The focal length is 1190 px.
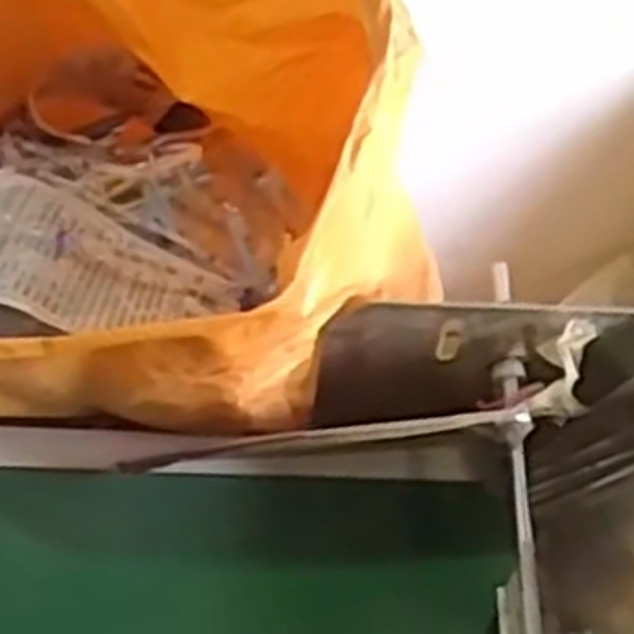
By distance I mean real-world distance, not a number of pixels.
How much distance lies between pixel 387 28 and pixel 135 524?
1.202 ft

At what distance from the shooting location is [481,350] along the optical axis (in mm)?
738

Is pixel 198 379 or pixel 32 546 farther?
pixel 32 546

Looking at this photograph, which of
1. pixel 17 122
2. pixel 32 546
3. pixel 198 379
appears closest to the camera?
pixel 198 379

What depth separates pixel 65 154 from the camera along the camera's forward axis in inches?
35.43

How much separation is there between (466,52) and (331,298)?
1061 millimetres

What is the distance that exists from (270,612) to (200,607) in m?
0.048

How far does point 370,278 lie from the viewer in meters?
0.711

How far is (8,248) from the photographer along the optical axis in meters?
0.742

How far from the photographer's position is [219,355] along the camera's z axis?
2.119 ft

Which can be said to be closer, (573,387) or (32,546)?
(573,387)

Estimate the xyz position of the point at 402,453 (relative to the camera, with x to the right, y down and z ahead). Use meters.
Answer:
(0.059, 0.096, 0.827)

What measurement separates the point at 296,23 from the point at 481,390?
0.281m

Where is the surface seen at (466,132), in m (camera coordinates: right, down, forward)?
(0.221, -0.273, 1.811)

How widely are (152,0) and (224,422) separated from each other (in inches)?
12.16

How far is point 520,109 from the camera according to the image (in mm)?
1775

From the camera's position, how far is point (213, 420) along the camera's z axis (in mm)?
753

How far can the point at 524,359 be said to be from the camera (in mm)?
740

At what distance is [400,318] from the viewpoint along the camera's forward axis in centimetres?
72.4

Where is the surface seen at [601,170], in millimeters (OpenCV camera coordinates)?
(328, -167, 1411)

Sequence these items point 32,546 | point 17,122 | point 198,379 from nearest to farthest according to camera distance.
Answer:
point 198,379, point 32,546, point 17,122

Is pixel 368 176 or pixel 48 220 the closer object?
pixel 368 176

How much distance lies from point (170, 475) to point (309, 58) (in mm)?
308
